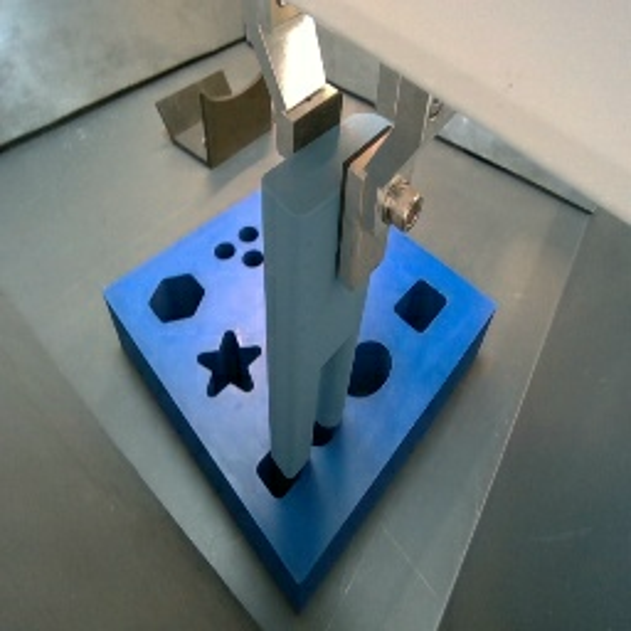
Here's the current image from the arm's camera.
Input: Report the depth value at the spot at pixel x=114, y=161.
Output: The depth is 50.3 centimetres.
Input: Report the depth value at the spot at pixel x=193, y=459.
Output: The depth is 28.8 centimetres.
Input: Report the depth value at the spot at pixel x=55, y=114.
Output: The depth is 53.8 centimetres.
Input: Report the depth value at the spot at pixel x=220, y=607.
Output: The depth is 22.5 centimetres.
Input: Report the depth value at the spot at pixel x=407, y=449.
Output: The depth is 27.8 centimetres.
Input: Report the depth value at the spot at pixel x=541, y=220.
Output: The depth is 46.7 centimetres.
